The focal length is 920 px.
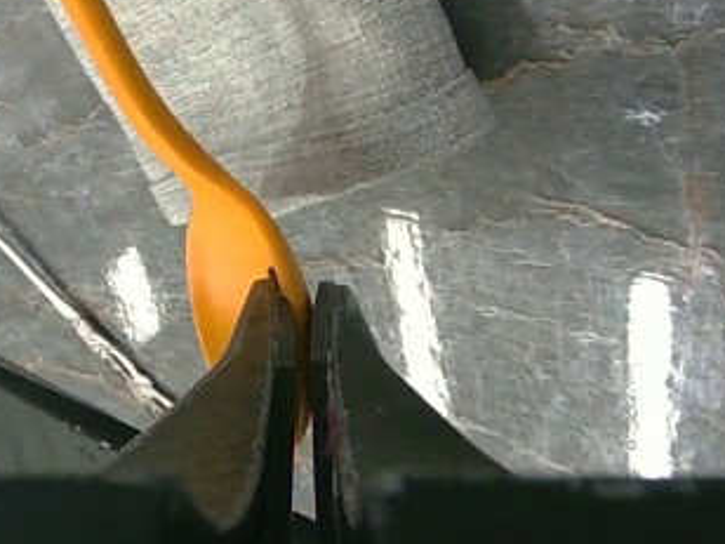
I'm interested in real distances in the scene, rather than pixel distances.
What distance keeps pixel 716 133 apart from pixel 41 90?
0.184 metres

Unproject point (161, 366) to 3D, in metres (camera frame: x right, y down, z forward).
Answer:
(-0.066, 0.031, 0.305)

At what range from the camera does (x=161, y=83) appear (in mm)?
188

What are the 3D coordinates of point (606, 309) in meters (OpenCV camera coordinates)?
(0.046, 0.007, 0.178)

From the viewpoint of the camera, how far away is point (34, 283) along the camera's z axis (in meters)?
0.330

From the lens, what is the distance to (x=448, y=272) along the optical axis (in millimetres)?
198

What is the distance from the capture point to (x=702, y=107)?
0.467 feet

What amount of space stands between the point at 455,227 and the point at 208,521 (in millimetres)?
149

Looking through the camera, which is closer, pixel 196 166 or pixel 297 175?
pixel 196 166

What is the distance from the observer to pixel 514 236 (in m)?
0.181

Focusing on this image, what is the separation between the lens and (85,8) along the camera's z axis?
0.436 feet

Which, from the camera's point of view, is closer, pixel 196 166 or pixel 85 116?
pixel 196 166

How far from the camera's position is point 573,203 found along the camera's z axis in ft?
0.550

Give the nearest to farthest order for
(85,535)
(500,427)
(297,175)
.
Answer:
1. (85,535)
2. (297,175)
3. (500,427)

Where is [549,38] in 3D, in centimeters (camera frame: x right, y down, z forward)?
(3.1, -3.9, 15.1)

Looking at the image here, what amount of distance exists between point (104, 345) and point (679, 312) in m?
0.208

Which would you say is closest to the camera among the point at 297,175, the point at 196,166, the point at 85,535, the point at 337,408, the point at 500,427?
the point at 85,535

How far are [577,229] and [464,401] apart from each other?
2.53 inches

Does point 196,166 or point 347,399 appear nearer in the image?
point 347,399

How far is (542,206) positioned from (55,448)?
0.303 metres

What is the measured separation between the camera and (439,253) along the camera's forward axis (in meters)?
0.196

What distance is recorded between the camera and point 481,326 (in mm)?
202
